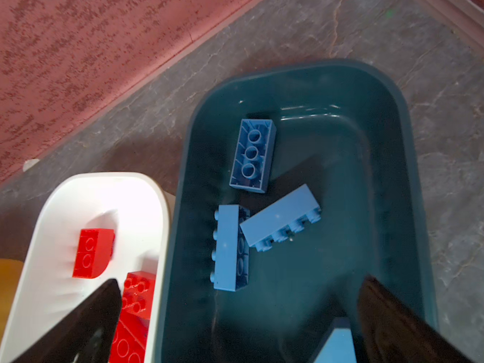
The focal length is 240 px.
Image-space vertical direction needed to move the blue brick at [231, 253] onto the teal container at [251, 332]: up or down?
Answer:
down
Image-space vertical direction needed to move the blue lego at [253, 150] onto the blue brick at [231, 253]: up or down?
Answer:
down
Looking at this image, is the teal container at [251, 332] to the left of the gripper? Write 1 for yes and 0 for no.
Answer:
0
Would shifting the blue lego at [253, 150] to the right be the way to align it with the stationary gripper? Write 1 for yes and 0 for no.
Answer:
0
